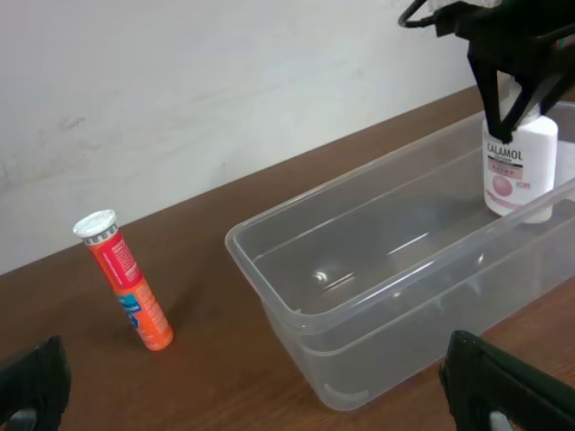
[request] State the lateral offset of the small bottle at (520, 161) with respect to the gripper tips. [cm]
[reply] Around 22.7 cm right.
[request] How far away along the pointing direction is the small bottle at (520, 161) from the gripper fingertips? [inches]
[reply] Looks like 9.9 in.
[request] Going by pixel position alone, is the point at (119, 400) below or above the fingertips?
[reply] The point at (119, 400) appears below the fingertips in the frame.
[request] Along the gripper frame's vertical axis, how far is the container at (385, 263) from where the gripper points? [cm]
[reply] Move the gripper 13.0 cm down.
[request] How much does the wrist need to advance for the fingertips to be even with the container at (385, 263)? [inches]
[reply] Roughly 9.5 in ahead of the tips.
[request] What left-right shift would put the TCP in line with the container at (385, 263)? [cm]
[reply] For the container at (385, 263): 11.9 cm right.
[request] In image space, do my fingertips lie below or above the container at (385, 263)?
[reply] The fingertips appear below the container at (385, 263) in the picture.
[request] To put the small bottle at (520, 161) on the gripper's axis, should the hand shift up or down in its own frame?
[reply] You'd move down.
